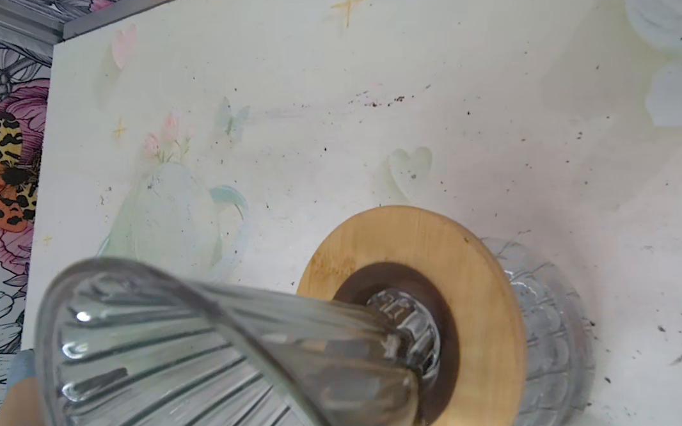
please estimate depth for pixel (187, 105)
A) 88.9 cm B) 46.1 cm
B
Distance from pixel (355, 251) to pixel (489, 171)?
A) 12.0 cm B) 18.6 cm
A
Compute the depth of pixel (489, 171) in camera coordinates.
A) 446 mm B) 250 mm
B
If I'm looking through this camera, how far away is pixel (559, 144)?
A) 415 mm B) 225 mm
B
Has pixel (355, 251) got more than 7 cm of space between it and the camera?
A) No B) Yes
B
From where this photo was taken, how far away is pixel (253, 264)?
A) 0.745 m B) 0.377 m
B
